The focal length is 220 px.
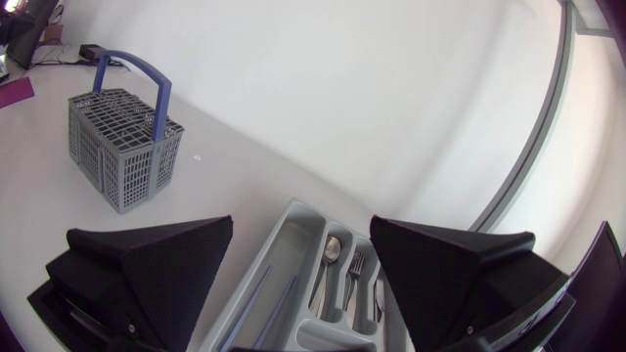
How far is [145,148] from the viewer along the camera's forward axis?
25.4cm

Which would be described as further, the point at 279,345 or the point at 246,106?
the point at 246,106

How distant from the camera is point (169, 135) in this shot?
305 millimetres

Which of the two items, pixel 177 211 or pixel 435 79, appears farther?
pixel 435 79

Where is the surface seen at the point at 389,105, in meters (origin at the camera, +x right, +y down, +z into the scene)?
(0.270, -0.188, 0.648)

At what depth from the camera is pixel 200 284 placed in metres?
0.073

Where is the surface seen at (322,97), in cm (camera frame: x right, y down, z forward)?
(5.7, -21.4, 68.1)

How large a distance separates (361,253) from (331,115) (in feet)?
1.416

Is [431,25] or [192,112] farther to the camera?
[192,112]

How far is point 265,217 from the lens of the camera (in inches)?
17.65

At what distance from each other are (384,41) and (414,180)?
1.559 ft

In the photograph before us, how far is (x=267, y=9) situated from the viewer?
60.2cm

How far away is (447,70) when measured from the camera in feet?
1.862

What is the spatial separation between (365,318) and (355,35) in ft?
2.369

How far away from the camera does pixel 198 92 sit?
741 millimetres

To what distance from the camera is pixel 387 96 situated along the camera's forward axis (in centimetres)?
64.0

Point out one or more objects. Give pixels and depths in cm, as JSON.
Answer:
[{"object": "spoon", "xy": [331, 249], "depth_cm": 41.9}, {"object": "fork", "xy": [353, 269], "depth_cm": 40.8}]

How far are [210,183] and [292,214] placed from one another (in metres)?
0.189
